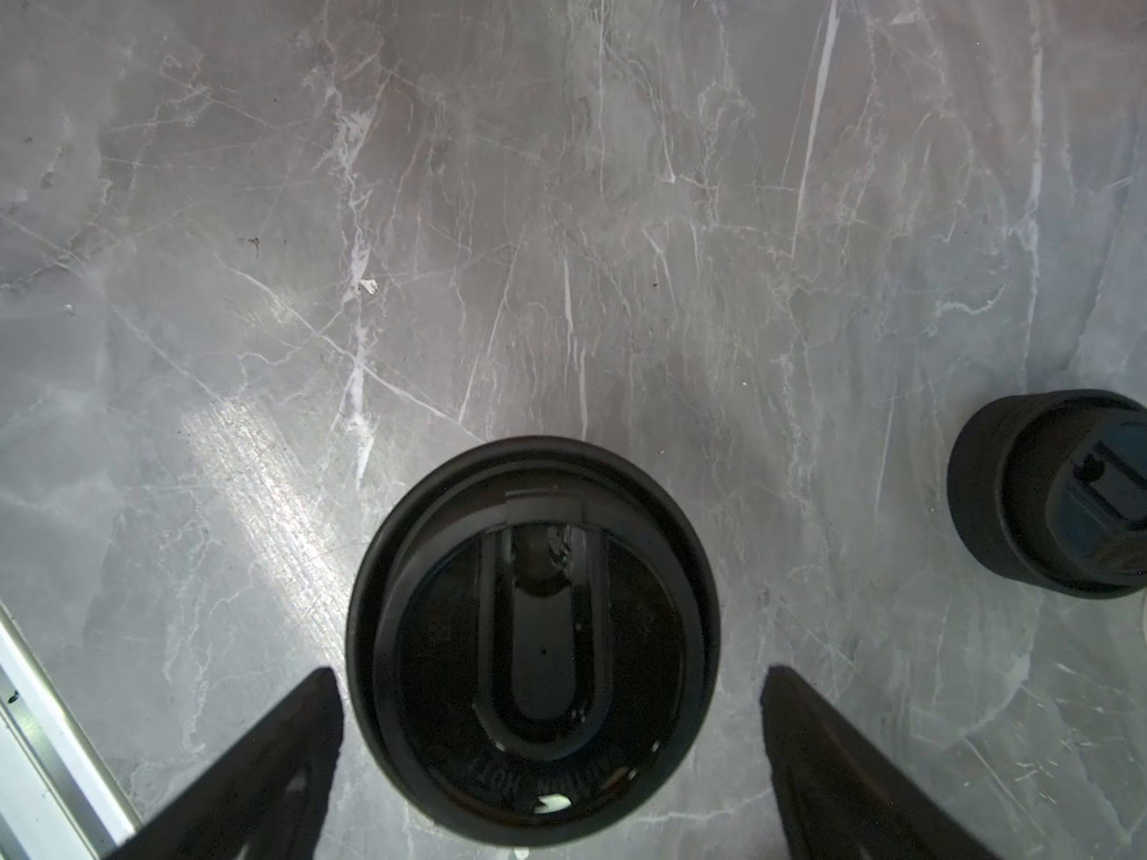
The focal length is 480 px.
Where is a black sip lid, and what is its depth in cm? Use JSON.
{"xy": [535, 613], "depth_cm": 10.1}
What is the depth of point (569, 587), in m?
0.102
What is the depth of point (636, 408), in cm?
23.2
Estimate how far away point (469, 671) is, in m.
0.102
